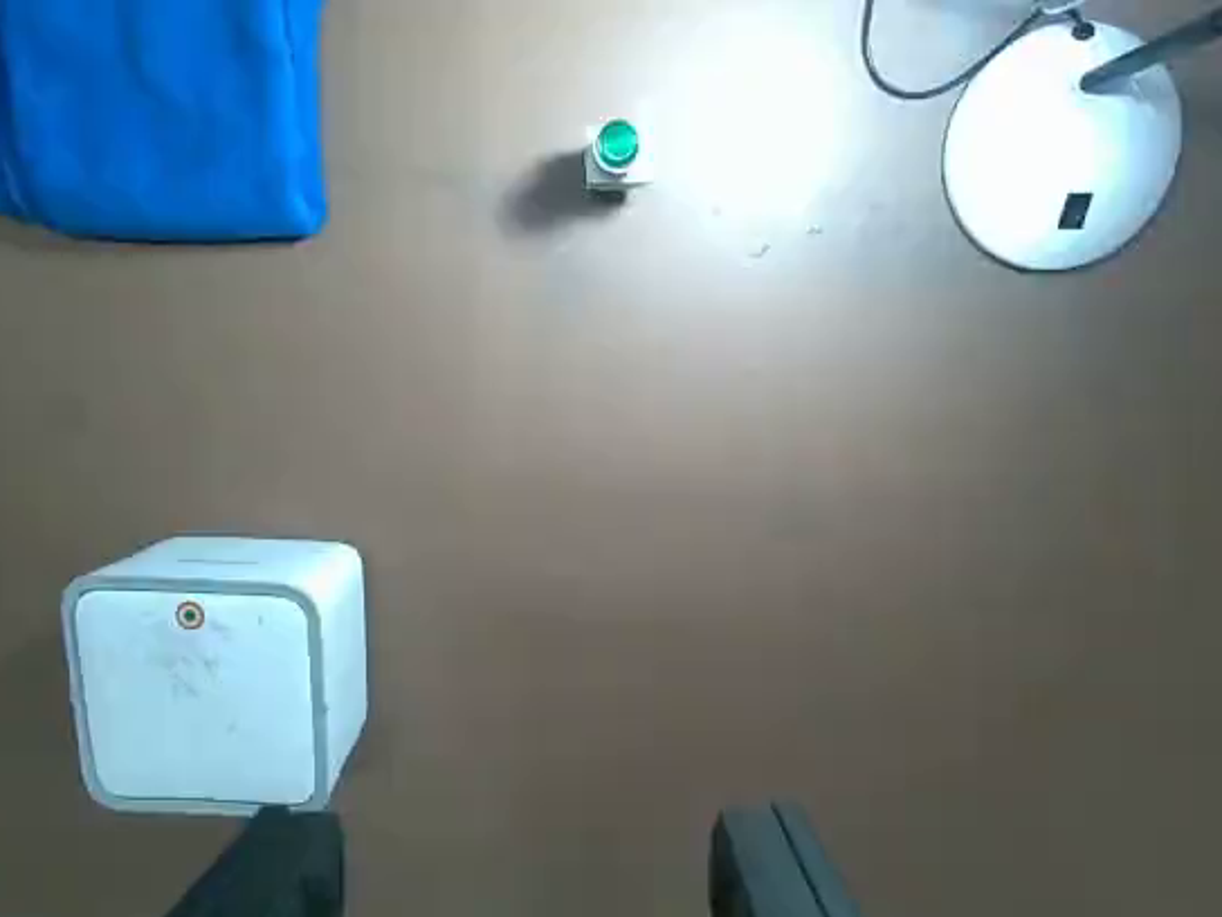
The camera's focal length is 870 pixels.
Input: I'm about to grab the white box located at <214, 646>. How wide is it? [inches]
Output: approximately 6.7 in
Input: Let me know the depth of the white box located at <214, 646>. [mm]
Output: approximately 490 mm
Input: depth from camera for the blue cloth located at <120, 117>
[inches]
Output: approximately 19.7 in
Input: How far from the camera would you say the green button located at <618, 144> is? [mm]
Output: approximately 458 mm
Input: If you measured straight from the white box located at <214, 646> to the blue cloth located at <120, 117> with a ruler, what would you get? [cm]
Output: approximately 31.2 cm
